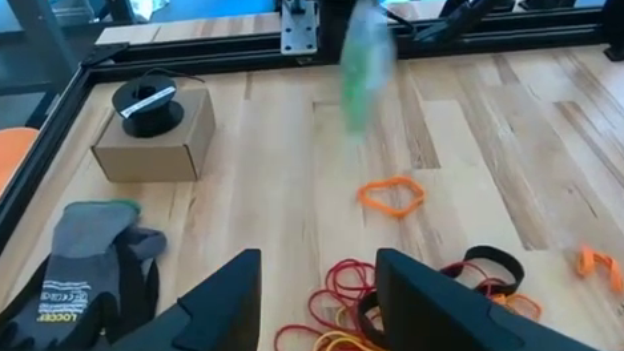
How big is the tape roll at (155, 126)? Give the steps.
Actual size ≈ 5.6 cm
Edges: (119, 115), (174, 97)
Size in pixels = √((174 - 119)² + (115 - 97)²) = 58 px
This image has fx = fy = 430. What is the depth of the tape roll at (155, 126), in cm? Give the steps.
Distance from the camera = focal length · actual size / size in pixels = 430 · 5.6 / 58 = 41.5 cm
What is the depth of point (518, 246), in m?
0.373
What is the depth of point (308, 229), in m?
0.410
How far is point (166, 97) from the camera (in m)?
0.440
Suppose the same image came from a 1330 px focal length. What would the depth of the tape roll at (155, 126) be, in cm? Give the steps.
Distance from the camera = focal length · actual size / size in pixels = 1330 · 5.6 / 58 = 128.4 cm
